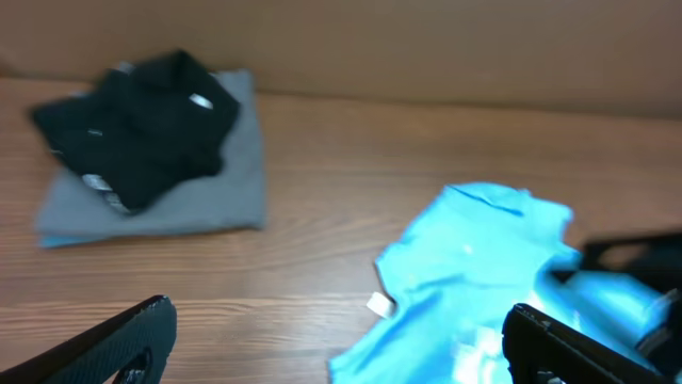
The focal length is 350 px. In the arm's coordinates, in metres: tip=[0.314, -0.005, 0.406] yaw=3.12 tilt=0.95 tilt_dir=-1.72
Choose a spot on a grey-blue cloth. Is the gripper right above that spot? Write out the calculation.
Grey-blue cloth: at (216, 203)
Spot straight below the gripper: (285, 361)
Error right in the image ≈ -0.112 m
Error up in the image ≈ 0.196 m
Image right, in the arm's axes = (cos(yaw), sin(yaw)) = (cos(3.12), sin(3.12)) = (-1.000, 0.022)
Image up, in the arm's axes = (-sin(yaw), cos(yaw)) = (-0.022, -1.000)
Move = error right × image right + error up × image up = -0.112 × (-1.000, 0.022) + 0.196 × (-0.022, -1.000) = (0.108, -0.198) m
Target = tip + move = (0.314, -0.005) + (0.108, -0.198) = (0.422, -0.203) m
Length of the move = √(0.108² + (-0.198)²) = 0.226 m
Lined up (within 0.02 m)? 0.226 ≥ 0.02, so no
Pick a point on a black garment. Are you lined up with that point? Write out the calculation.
Black garment: at (135, 134)
Spot straight below the gripper: (285, 361)
Error right in the image ≈ -0.214 m
Error up in the image ≈ 0.252 m
Image right, in the arm's axes = (cos(yaw), sin(yaw)) = (cos(3.12), sin(3.12)) = (-1.000, 0.022)
Image up, in the arm's axes = (-sin(yaw), cos(yaw)) = (-0.022, -1.000)
Move = error right × image right + error up × image up = -0.214 × (-1.000, 0.022) + 0.252 × (-0.022, -1.000) = (0.208, -0.257) m
Target = tip + move = (0.314, -0.005) + (0.208, -0.257) = (0.522, -0.262) m
Length of the move = √(0.208² + (-0.257)²) = 0.331 m
Lined up (within 0.02 m)? 0.331 ≥ 0.02, so no
